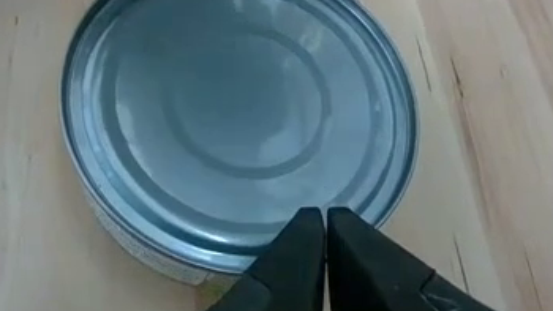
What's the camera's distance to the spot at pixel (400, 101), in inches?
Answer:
4.9in
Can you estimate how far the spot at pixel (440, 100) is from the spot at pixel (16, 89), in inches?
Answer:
5.2in
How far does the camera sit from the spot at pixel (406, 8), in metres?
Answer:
0.190m
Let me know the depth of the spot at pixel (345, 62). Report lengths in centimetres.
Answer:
12.8cm
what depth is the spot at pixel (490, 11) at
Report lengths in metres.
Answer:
0.199m
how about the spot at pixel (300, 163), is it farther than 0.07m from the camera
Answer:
yes
